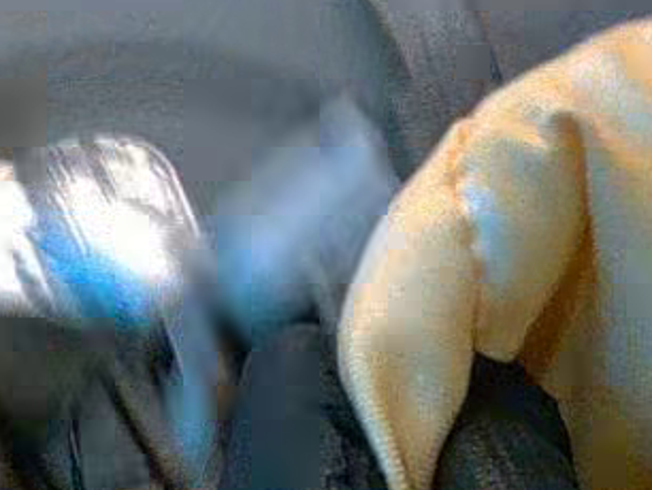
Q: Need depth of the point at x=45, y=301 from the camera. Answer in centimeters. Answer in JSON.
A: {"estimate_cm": 25}
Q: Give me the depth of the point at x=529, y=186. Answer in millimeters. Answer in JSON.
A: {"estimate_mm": 78}
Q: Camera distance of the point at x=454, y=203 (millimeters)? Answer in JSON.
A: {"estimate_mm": 77}
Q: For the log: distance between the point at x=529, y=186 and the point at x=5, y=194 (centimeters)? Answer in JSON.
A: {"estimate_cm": 21}
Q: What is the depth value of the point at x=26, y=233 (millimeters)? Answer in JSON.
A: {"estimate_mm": 251}
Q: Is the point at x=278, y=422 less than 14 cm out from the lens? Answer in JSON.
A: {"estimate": true}
